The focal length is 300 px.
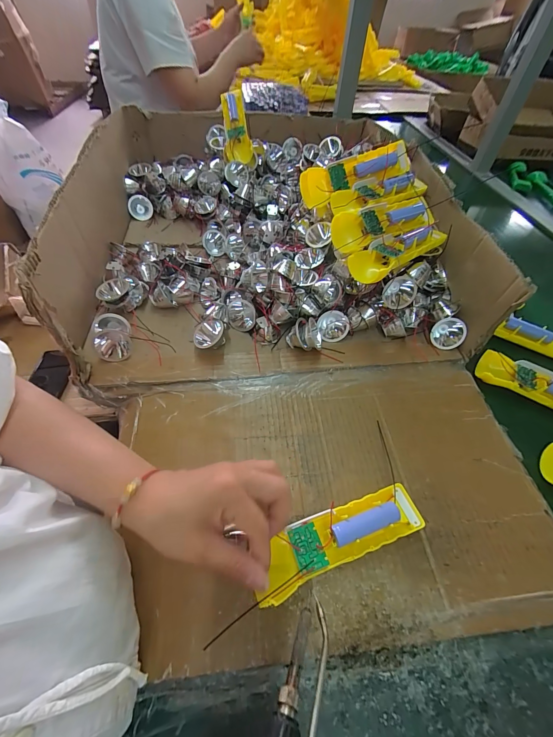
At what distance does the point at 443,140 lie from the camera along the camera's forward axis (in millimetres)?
780

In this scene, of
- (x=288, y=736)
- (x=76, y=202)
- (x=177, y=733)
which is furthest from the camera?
(x=76, y=202)

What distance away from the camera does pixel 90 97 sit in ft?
5.325

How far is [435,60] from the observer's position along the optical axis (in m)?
1.110

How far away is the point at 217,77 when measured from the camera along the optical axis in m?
0.668

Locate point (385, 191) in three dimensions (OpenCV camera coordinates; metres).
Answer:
(0.144, -0.234, 0.400)

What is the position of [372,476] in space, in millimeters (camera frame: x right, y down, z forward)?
(100, 112, 315)

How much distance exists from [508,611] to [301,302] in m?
0.362

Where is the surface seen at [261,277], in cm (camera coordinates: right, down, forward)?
(-2.0, -12.2, 40.7)

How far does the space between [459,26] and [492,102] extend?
1.280 meters

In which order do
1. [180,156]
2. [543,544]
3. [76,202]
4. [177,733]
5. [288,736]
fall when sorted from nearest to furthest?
[288,736] < [177,733] < [543,544] < [76,202] < [180,156]

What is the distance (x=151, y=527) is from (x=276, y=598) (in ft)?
0.369

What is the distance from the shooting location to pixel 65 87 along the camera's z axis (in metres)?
1.643

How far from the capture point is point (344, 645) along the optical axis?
0.237m

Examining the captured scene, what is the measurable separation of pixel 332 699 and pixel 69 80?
8.159 feet

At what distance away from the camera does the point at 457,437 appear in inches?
13.22

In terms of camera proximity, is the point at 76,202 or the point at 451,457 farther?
the point at 76,202

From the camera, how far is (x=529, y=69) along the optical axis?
589mm

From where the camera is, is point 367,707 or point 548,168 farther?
point 548,168

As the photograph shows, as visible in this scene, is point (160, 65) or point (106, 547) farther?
point (160, 65)

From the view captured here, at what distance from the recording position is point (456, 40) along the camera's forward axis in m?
1.452

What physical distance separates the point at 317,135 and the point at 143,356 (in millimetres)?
547

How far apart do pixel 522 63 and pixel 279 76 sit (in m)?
0.649
